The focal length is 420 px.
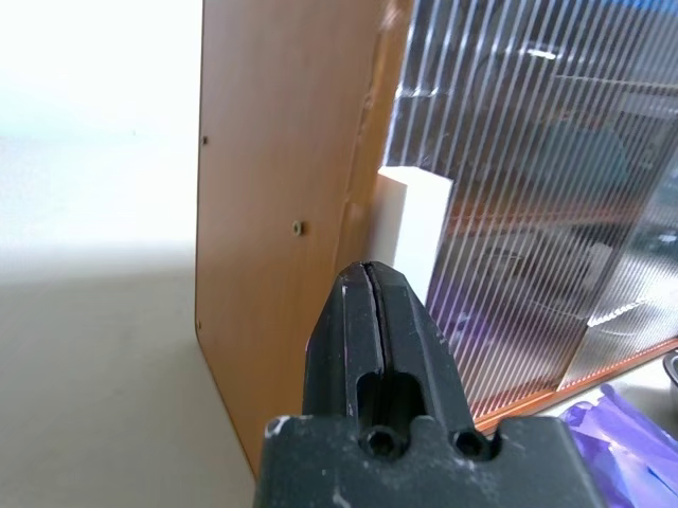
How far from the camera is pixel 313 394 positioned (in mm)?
66

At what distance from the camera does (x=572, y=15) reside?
12.8 centimetres

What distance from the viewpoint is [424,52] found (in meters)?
0.11

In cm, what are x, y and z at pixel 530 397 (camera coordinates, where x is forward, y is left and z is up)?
(22.0, -10.4, -7.8)

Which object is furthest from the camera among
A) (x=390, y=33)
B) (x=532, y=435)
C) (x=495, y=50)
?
(x=495, y=50)

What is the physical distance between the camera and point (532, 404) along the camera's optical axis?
22.0 centimetres

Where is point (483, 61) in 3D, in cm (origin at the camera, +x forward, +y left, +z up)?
(11.9, -4.2, 5.6)

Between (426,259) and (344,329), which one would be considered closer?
(344,329)

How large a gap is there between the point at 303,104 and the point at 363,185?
34mm

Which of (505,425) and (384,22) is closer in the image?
(505,425)

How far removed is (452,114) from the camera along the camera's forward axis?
122 mm

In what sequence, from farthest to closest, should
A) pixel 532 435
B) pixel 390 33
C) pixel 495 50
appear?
pixel 495 50 → pixel 390 33 → pixel 532 435

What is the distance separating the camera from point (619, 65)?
14.6 centimetres

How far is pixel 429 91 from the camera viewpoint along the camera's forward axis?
0.373ft

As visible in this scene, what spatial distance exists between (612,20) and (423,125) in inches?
3.31

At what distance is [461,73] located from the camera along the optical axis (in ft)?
0.38

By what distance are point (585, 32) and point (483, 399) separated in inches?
6.26

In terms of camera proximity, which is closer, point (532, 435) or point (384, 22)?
point (532, 435)

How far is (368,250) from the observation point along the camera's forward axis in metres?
0.11

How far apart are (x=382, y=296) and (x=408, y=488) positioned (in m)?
0.04

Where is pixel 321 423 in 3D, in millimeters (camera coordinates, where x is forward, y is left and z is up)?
(61, 2, -25)

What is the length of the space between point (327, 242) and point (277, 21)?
7.4cm

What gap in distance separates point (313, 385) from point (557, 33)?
5.18 inches
